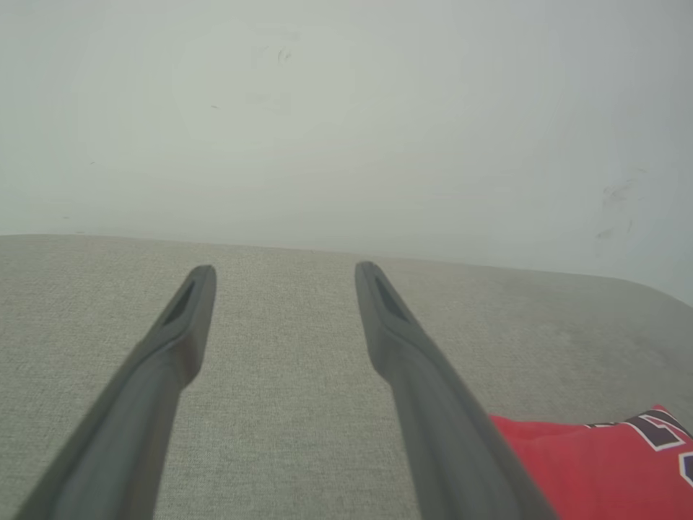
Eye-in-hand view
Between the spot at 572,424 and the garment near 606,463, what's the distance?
The straight-line distance between the spot at 572,424 and the garment near 606,463 is 6.1 centimetres.
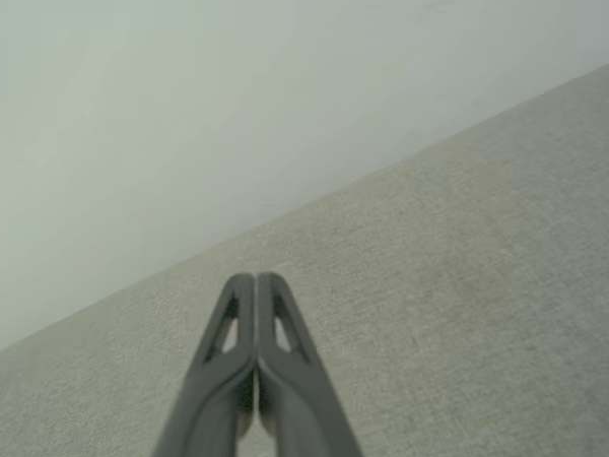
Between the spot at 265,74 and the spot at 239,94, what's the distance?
The straight-line distance between the spot at 265,74 and the spot at 239,94 is 3.9 centimetres.
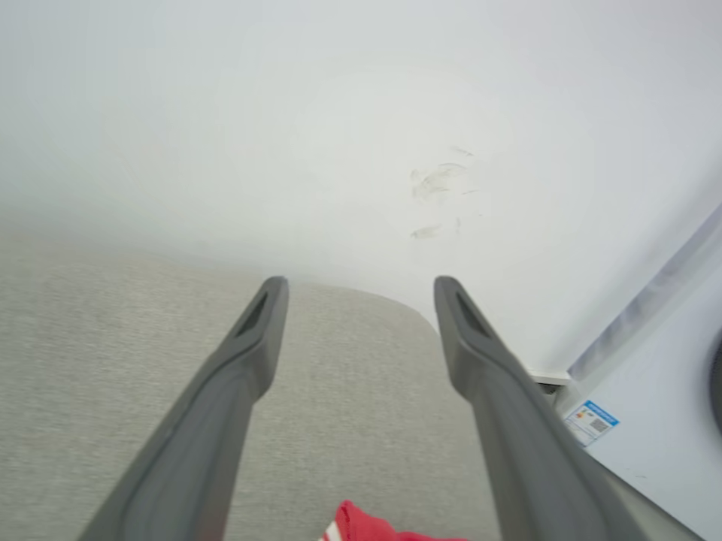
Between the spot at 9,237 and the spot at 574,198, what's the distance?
The straight-line distance between the spot at 9,237 and the spot at 574,198 is 76.7 centimetres.
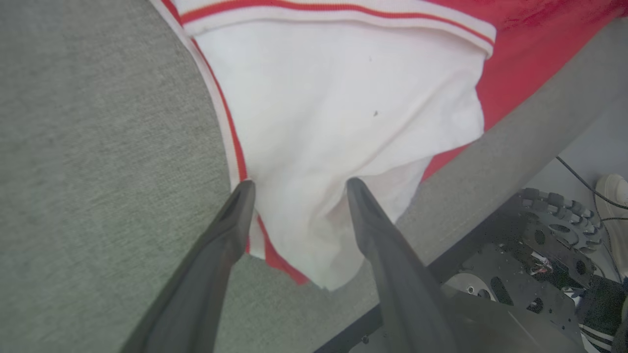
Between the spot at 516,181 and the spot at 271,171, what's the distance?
The straight-line distance between the spot at 516,181 and the spot at 271,171 is 16.9 centimetres.
